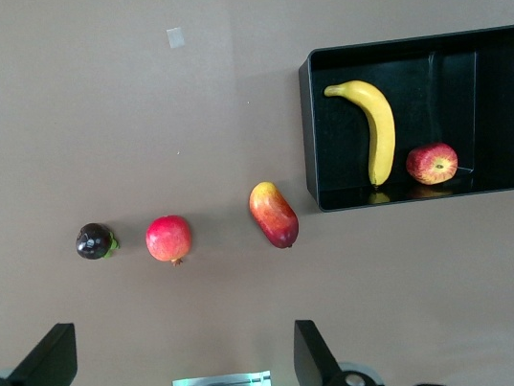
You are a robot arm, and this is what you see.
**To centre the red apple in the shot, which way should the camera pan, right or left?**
right

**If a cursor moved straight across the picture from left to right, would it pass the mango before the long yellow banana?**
yes

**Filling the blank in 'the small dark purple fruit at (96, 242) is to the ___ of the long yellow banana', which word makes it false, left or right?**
right

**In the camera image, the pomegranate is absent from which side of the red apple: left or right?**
right

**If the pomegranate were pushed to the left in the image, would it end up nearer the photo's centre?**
no

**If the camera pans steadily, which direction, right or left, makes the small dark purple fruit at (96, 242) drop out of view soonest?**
right

